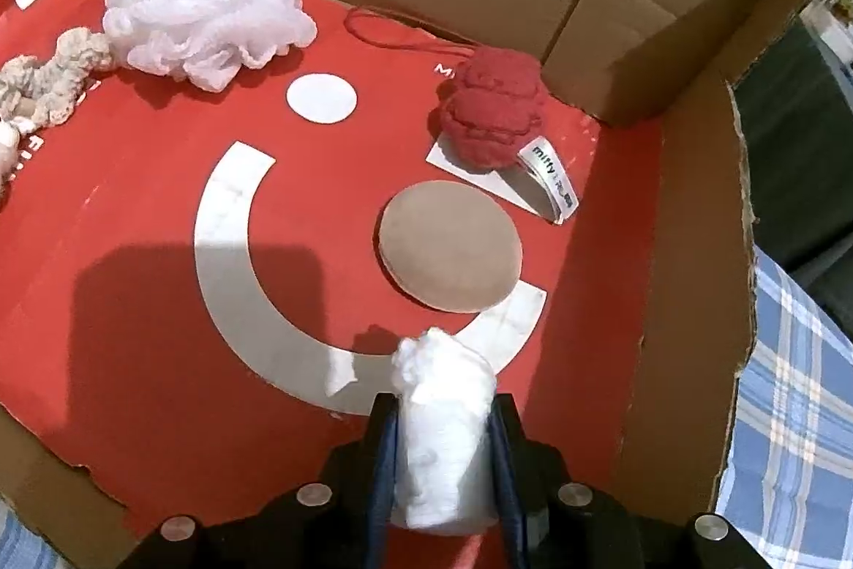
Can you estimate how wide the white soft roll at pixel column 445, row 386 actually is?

Around 2.0 centimetres.

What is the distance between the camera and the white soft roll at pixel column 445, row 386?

Around 10.5 centimetres.

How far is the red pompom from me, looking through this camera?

Around 17.2 centimetres.

